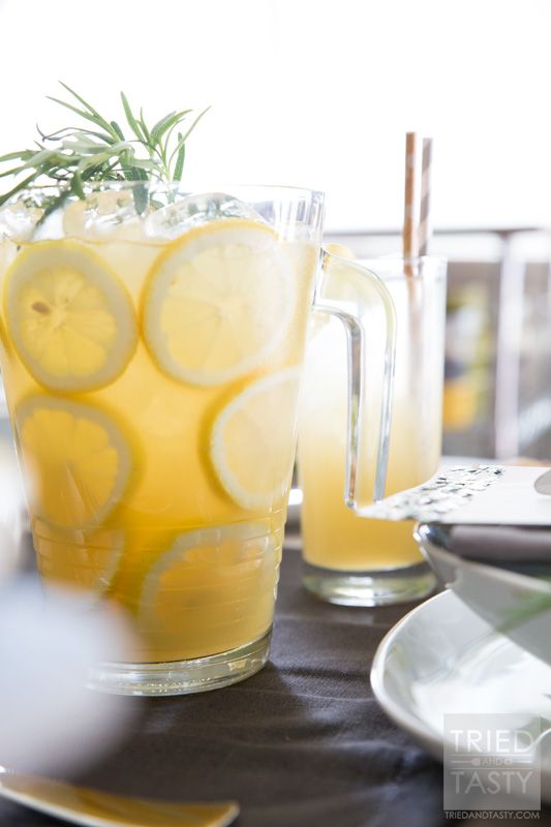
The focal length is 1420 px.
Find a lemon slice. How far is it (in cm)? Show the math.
Pixel: (217, 301)
Edges: (174, 377), (263, 224)
Size in pixels = √((263 - 174)² + (377 - 224)²) = 177 px
Actual size ≈ 6.0 cm
Depth = focal length × actual size / size in pixels = 1420 × 6.0 / 177 = 48.1 cm
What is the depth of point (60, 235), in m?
0.474
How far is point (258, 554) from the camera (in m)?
0.515
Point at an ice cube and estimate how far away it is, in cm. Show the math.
Pixel: (195, 214)
Edges: (145, 224), (247, 204)
Size in pixels = √((247 - 145)² + (224 - 204)²) = 104 px
Actual size ≈ 3.5 cm
Depth = focal length × actual size / size in pixels = 1420 × 3.5 / 104 = 47.8 cm
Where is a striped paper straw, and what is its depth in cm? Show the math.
Pixel: (409, 202)
Edges: (408, 274), (410, 132)
Size in pixels = √((410 - 408)² + (274 - 132)²) = 142 px
Actual size ≈ 6.1 cm
Depth = focal length × actual size / size in pixels = 1420 × 6.1 / 142 = 61.0 cm
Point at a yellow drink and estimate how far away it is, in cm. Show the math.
Pixel: (407, 436)
Edges: (342, 601), (389, 266)
Size in pixels = √((389 - 342)² + (601 - 266)²) = 338 px
Actual size ≈ 14.9 cm
Depth = focal length × actual size / size in pixels = 1420 × 14.9 / 338 = 62.6 cm
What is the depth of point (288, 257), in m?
0.497
